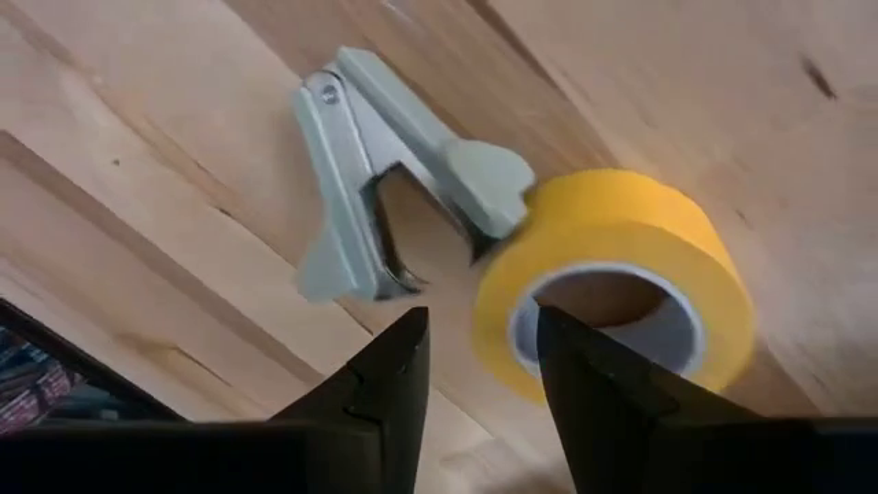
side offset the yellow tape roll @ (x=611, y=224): 0.022 meters right
